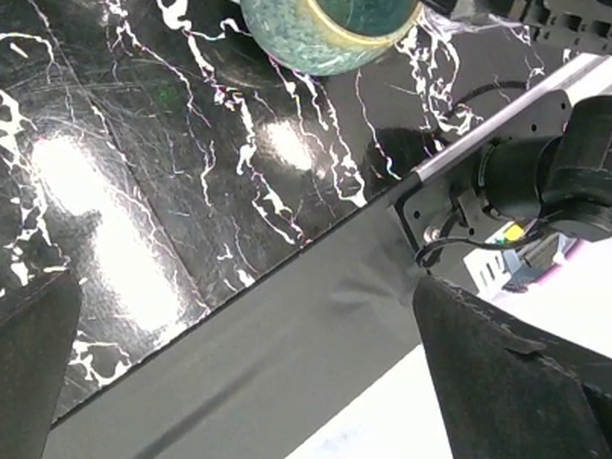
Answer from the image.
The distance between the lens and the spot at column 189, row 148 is 38 centimeters.
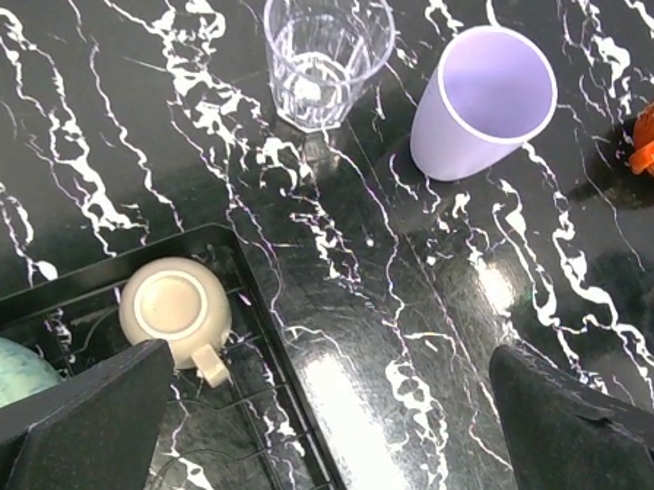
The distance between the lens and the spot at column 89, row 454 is 10 centimeters.
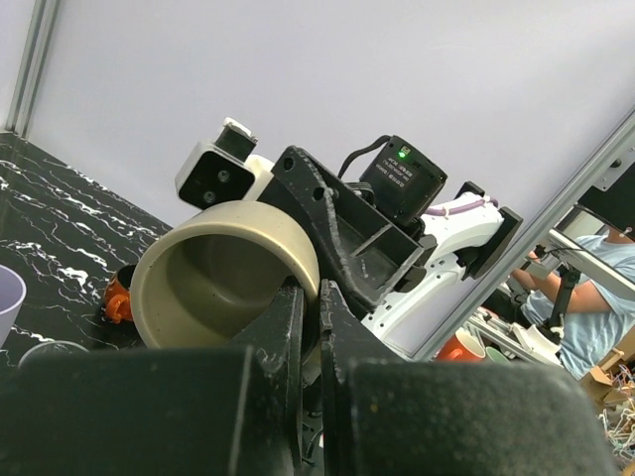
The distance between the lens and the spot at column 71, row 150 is 83 centimeters.
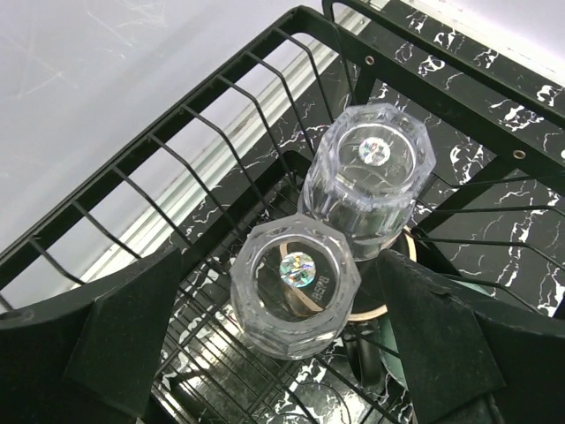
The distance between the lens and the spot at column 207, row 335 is 37 centimeters.
